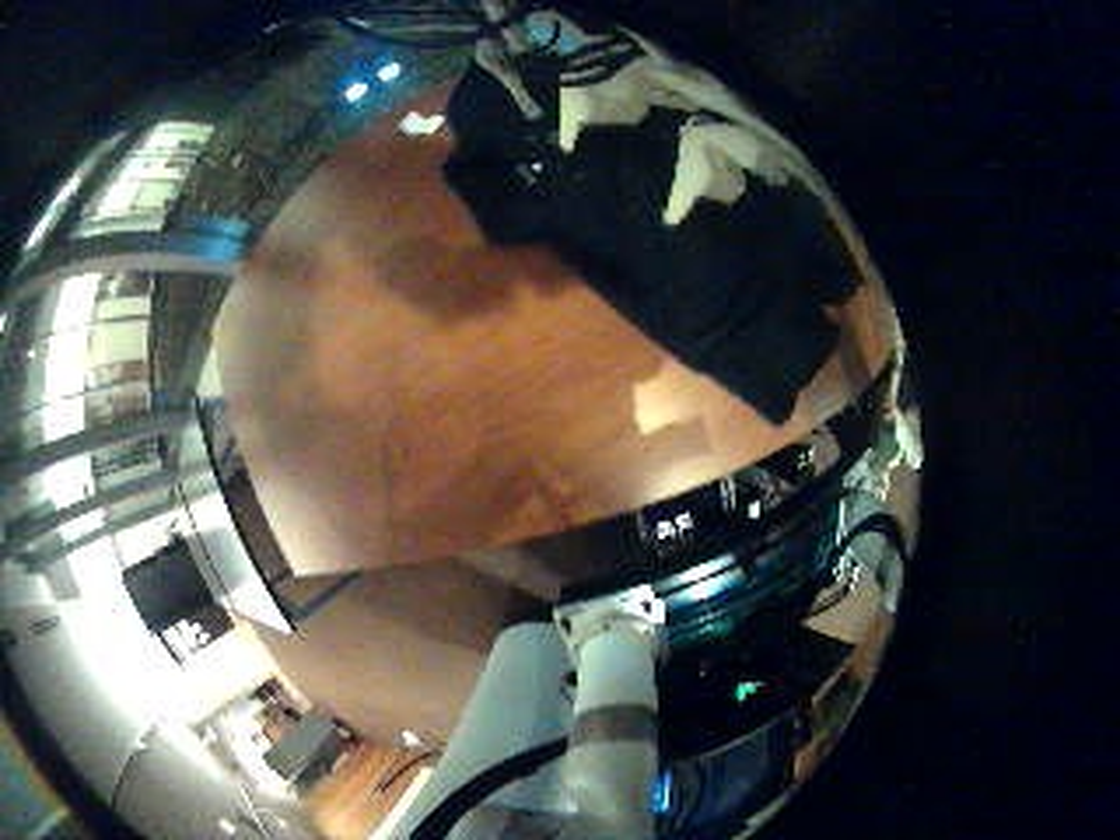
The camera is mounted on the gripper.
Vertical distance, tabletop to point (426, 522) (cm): 0.0
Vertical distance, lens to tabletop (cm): 22.6
